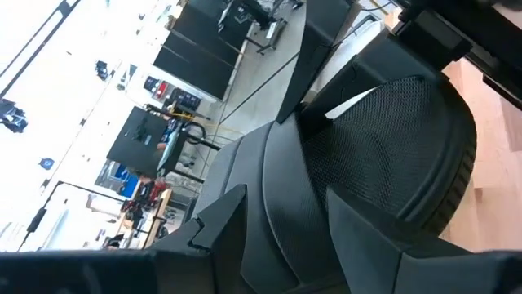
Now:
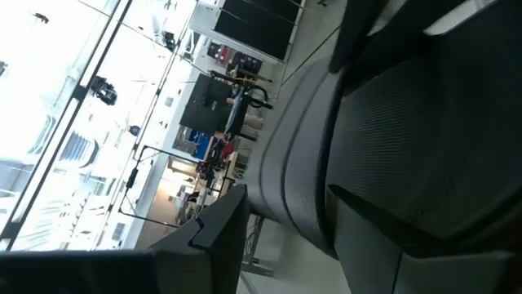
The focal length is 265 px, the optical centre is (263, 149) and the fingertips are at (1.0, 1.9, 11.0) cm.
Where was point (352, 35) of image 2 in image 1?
[301, 87]
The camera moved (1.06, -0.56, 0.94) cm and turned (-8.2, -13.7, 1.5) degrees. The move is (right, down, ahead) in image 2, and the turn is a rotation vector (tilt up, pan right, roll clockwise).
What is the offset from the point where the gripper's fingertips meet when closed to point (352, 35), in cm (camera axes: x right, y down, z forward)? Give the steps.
Match in image 1: (301, 87)
Lens distortion: small
Without the rotation = (301, 87) rotated by (8.2, 13.7, -1.5) degrees = (371, 37)
Shift in x = 371 - 352 = 19 px
Pixels from centre = 371 - 263 = 108 px
Depth = (focal length * move right - pixels from centre * move ahead) / shift = (265 * 1.06 - 108 * 0.94) / 19 = (280.9 - 101.52) / 19 = 179.38 / 19 = 9.4 cm
Right of the camera = (x - centre x) * depth / focal length = (352 - 263) * 9.4 / 265 = 3.2 cm
Down from the camera = (y - centre y) * depth / focal length = (35 - 149) * 9.4 / 265 = -4.0 cm
Offset = (right, down, depth) - fingertips = (3.2, -4.0, 9.4) - (1.0, 1.9, 11.0) = (2.2, -5.9, -1.6) cm
Between the fingers? no
